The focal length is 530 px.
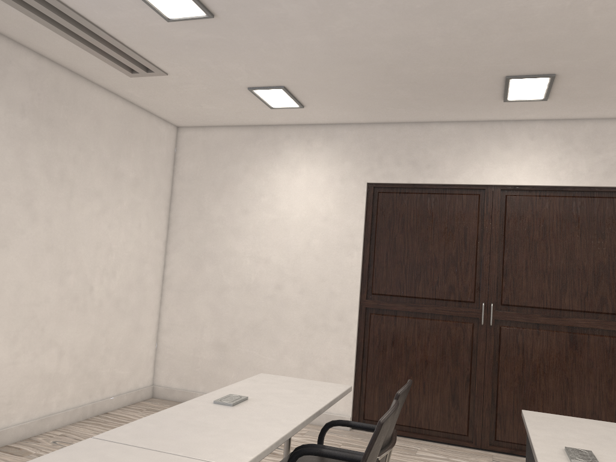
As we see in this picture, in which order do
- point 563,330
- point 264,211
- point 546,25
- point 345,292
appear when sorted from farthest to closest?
point 264,211 → point 345,292 → point 563,330 → point 546,25

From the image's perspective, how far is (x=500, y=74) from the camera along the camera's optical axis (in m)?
3.81

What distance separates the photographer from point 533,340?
182 inches

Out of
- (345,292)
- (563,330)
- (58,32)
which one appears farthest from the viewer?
(345,292)

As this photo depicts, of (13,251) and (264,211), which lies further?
(264,211)

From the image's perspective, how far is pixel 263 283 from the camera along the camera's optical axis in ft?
17.7

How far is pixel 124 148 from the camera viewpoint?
16.6 feet

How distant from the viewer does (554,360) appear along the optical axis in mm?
4547

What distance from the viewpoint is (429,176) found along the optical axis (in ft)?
16.4

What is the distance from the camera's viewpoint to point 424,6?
9.67 ft

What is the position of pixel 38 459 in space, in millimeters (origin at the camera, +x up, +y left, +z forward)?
(-696, 824, 1628)

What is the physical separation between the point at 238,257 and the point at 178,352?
1.19 metres

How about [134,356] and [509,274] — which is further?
[134,356]

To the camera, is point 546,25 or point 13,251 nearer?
point 546,25

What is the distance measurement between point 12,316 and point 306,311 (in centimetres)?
253

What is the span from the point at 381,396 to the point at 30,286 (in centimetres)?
315

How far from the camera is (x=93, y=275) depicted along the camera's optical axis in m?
4.74

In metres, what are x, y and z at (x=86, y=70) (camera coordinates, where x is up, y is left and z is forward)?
(1.31, 1.81, 4.36)

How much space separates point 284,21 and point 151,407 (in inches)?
152

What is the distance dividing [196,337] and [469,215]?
3.01m

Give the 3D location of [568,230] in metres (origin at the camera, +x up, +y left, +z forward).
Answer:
(0.01, -2.25, 4.62)

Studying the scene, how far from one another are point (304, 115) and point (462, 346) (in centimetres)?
260

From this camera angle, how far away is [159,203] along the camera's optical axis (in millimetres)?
5640
